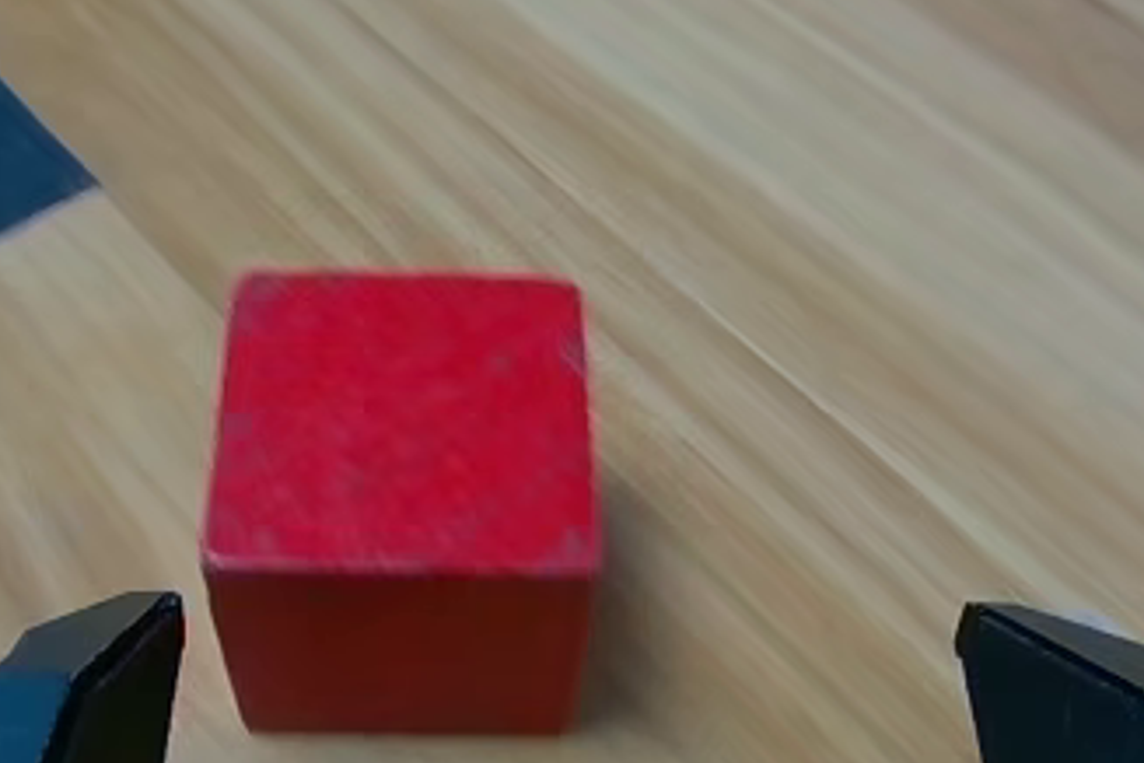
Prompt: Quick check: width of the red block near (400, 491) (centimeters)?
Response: 3.9 centimeters

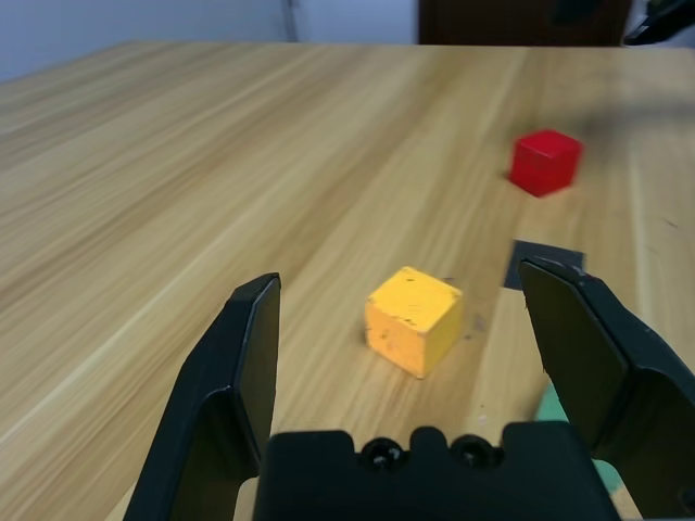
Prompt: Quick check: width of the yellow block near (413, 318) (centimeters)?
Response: 5.6 centimeters

